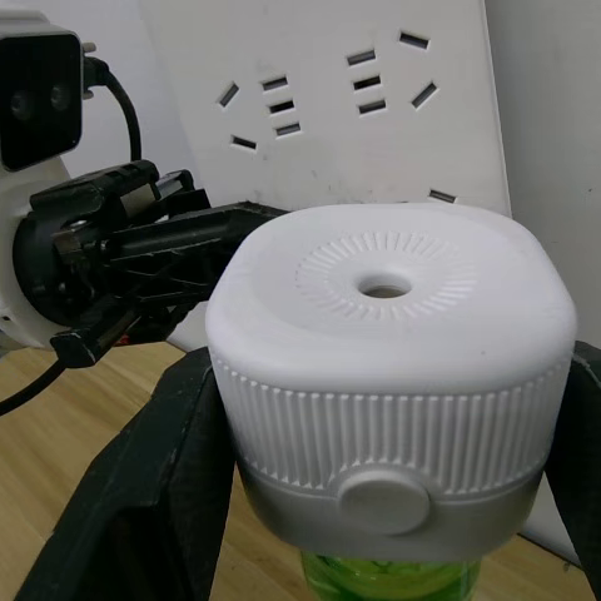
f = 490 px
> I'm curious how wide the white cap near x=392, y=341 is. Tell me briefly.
Approximately 0.05 m.
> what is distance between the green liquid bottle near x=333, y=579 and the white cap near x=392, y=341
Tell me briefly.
Looks like 0.05 m.
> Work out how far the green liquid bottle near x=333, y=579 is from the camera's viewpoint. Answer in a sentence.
It's about 0.09 m away.
